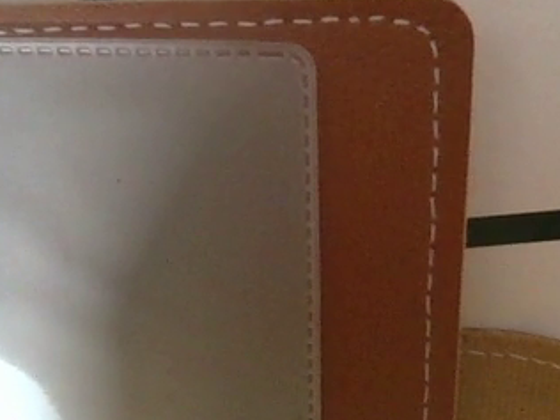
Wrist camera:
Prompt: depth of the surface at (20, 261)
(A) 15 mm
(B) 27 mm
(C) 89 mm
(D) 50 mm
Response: (C) 89 mm

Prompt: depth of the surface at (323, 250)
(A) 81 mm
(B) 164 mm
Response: (A) 81 mm

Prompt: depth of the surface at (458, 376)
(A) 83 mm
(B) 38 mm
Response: (A) 83 mm

